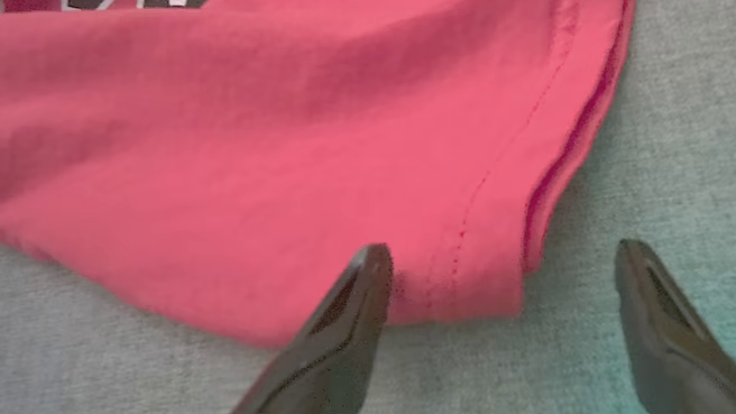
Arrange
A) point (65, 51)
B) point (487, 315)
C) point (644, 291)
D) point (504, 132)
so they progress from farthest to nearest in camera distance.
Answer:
point (65, 51)
point (504, 132)
point (487, 315)
point (644, 291)

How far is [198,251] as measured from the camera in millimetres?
147

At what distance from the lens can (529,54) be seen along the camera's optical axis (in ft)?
0.46

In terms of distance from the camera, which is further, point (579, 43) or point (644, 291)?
point (579, 43)

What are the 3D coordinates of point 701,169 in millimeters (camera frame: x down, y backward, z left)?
(-8, -108, -72)

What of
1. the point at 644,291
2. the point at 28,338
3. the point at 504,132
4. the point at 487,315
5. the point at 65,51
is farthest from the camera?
the point at 65,51

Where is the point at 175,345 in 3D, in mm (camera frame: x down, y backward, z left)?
(33, -145, 45)

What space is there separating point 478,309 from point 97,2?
0.19 m

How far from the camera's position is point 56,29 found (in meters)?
0.19

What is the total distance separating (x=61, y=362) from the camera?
0.16m

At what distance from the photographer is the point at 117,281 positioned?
6.17 inches

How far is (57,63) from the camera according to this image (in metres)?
0.19

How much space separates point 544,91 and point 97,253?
0.403 feet

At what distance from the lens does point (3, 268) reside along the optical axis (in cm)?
18.7

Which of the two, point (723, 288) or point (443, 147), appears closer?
point (723, 288)

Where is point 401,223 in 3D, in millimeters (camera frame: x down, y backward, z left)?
(4, -126, -8)

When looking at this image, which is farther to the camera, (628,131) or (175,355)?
(175,355)

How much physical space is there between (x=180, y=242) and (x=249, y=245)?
0.02 metres

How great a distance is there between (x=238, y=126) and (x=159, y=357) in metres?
0.06

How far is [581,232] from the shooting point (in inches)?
4.45

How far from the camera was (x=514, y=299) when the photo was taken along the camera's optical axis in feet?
0.35

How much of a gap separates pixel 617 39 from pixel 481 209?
0.06 meters

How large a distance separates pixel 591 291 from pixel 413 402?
0.04 m
